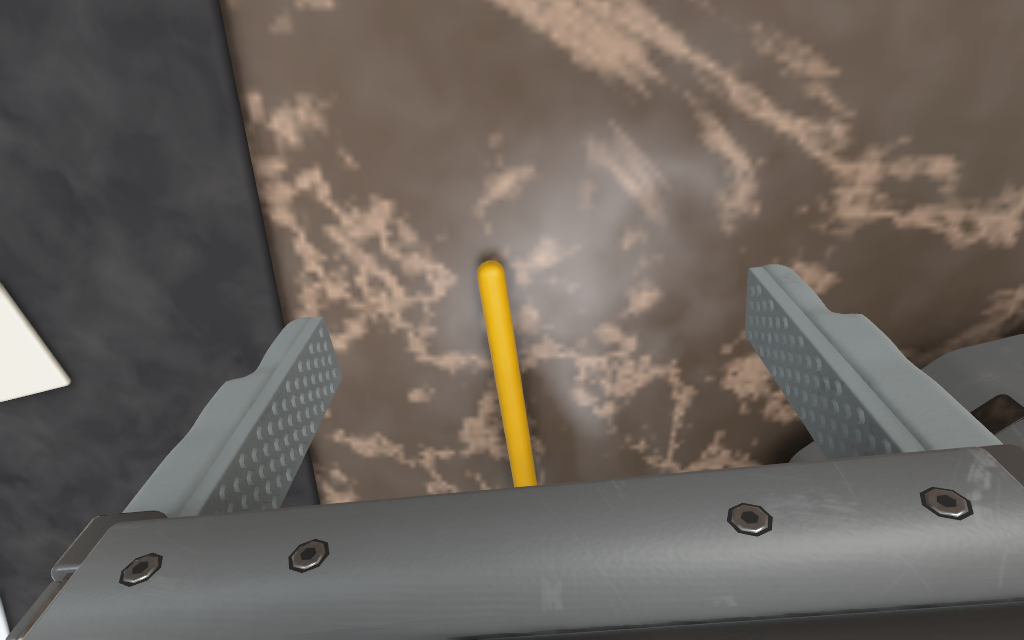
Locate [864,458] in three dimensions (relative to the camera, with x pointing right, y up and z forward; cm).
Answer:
(4.2, -1.7, 7.3)

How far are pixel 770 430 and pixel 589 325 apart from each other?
198mm

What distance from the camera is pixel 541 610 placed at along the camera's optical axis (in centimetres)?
6.1

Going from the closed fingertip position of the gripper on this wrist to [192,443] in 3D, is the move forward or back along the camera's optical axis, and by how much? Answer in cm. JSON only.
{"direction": "back", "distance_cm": 4.7}

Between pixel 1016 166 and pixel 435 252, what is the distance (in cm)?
41.5

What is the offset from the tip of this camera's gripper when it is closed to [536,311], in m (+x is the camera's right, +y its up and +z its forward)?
(0.013, 0.008, 0.304)

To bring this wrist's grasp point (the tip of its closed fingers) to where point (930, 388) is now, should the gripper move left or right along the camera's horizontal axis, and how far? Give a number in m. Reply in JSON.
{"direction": "right", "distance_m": 0.064}

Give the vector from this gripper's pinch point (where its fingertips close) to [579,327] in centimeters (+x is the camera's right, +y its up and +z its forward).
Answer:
(4.7, -0.5, 31.3)

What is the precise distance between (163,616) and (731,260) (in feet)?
1.458

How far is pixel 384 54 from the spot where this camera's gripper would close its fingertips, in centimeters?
28.4

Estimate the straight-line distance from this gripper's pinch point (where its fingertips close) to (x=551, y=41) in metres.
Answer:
0.277

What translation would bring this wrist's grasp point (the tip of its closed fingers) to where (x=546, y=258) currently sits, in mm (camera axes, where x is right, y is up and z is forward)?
(19, 46, 284)

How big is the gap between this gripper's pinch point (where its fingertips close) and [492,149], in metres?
0.271

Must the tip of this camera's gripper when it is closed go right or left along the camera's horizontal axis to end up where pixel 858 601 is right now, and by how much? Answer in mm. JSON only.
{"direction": "right", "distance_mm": 27}

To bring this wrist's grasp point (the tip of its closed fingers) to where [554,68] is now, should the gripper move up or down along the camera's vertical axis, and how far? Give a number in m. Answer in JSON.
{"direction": "up", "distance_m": 0.160}

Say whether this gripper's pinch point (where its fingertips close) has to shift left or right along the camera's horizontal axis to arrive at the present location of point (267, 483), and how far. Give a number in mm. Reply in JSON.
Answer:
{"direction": "left", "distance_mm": 55}

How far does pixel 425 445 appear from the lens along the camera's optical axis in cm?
52.5

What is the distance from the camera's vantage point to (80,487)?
513 millimetres

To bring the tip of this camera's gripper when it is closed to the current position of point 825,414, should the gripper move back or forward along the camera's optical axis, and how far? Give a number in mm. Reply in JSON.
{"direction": "back", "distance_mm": 46}

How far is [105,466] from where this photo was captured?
503 mm
